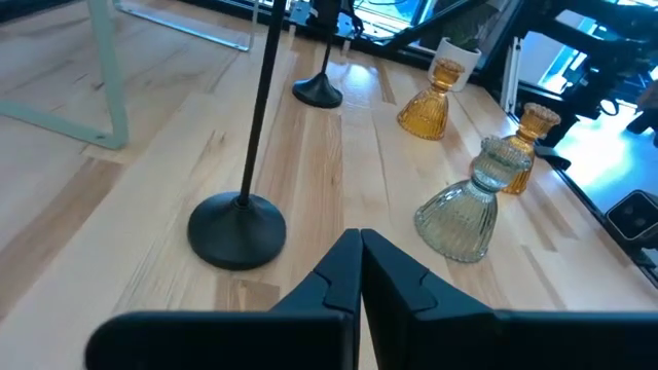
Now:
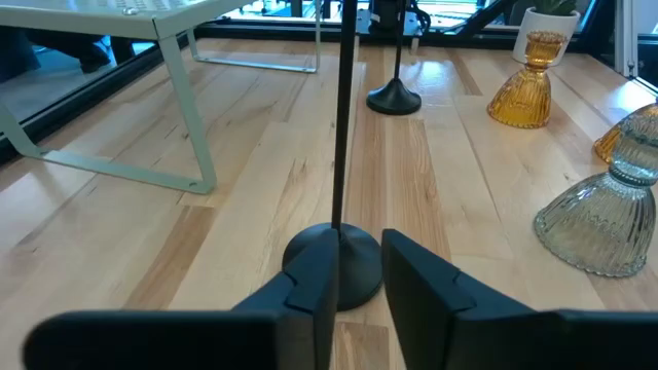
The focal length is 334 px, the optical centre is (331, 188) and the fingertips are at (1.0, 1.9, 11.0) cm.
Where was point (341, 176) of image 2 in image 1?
[255, 150]
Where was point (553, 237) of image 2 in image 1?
[426, 227]
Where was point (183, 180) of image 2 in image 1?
[89, 131]
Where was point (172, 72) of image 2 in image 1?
[93, 13]
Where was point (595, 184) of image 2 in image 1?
[461, 187]
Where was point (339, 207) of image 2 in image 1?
[249, 177]
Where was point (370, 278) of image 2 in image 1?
[271, 243]
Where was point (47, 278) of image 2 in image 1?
out of view
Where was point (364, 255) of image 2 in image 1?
[268, 223]
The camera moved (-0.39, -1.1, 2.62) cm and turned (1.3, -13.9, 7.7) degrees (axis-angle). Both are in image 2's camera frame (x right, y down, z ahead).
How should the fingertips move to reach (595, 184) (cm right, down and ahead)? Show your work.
Same point in image 1: (461, 187)
Lens distortion: small, but the point shifts too little to triangulate reliably
Depth: about 22.6 cm
Right of the camera: about 18.2 cm
Down from the camera: about -0.3 cm
Offset = (right, down, depth) - fingertips = (18.2, -0.3, 22.6) - (1.0, 1.9, 11.0) = (17.2, -2.2, 11.6) cm
Would the fingertips close on that exact spot? no
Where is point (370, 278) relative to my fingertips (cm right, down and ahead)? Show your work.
Same point in image 1: (271, 243)
Lens distortion: small
Without the rotation = (271, 243) rotated by (-1.3, 13.9, -7.7) degrees = (361, 252)
Parallax in y = 252 - 278 = -26 px
Pixels from centre = 252 - 188 = 64 px
Depth = (focal length * move down - pixels from centre * move ahead) / parallax = (334 * (-1.1) - 64 * 2.62) / (-26) = (-367.4 - 167.68) / (-26) = -535.08 / (-26) = 20.6 cm
Right of the camera = (x - centre x) * depth / focal length = (370 - 331) * 20.6 / 334 = 2.4 cm
Down from the camera = (y - centre y) * depth / focal length = (278 - 188) * 20.6 / 334 = 5.6 cm
Offset = (right, down, depth) - fingertips = (2.4, 5.6, 20.6) - (1.0, 1.9, 11.0) = (1.4, 3.7, 9.6) cm
Would the fingertips close on that exact spot? no
